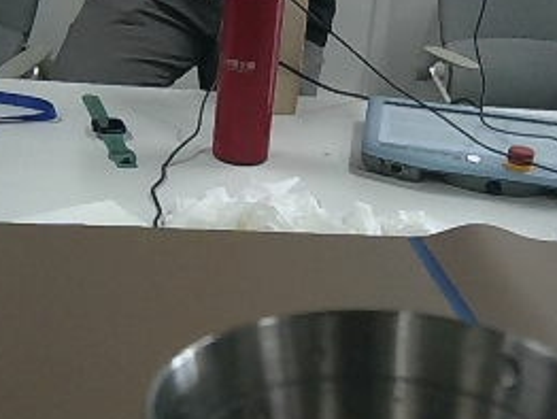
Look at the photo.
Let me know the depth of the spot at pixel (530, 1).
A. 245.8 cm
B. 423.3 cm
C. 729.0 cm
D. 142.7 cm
A
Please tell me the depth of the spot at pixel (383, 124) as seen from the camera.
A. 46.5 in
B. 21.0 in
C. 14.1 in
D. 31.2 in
A
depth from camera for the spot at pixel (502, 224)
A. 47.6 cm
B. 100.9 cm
B
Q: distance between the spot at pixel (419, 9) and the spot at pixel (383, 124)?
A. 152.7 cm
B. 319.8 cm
A
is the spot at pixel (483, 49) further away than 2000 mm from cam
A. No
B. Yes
B
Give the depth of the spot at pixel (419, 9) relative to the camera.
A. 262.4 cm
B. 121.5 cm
A
